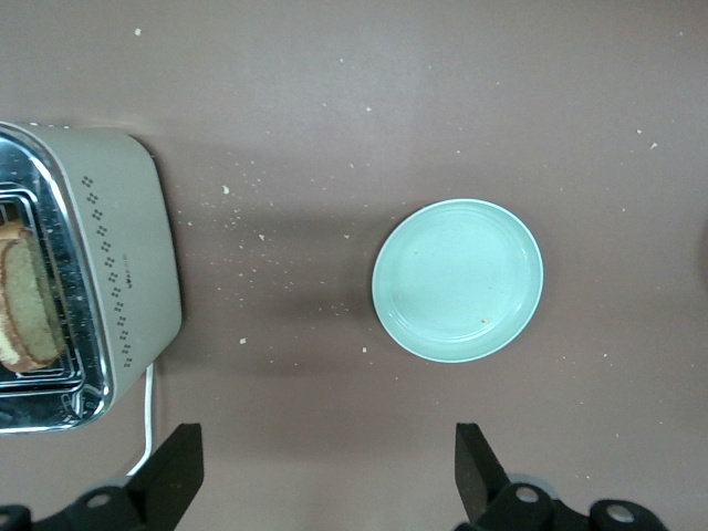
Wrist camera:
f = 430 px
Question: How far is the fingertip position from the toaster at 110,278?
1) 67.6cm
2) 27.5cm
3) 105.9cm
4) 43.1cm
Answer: 2

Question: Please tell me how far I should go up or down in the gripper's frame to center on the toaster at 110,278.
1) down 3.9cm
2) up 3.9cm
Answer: 2

